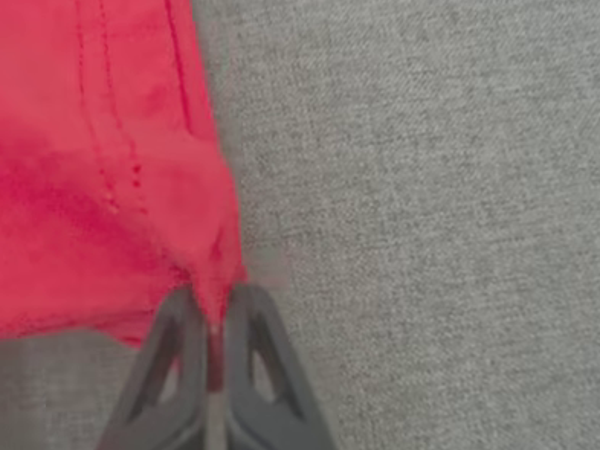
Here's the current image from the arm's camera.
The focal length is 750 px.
Question: Give me the range from the camera to the spot at pixel 551,322.
[A] 0.246 m
[B] 0.398 m
[C] 0.153 m
Answer: [C] 0.153 m

Question: depth of the spot at pixel 170,11
[A] 0.052 m
[B] 0.164 m
[C] 0.092 m
[D] 0.291 m
Answer: [B] 0.164 m

Question: Depth to the spot at pixel 435,258, please.
[A] 0.602 m
[B] 1.183 m
[C] 0.306 m
[D] 0.155 m
Answer: [D] 0.155 m

Question: So how far away from us is the spot at pixel 530,231 in this picture?
[A] 0.073 m
[B] 0.158 m
Answer: [B] 0.158 m

Question: I want to know how far the spot at pixel 551,322 is from the spot at pixel 533,235.
[A] 0.018 m
[B] 0.034 m
Answer: [A] 0.018 m

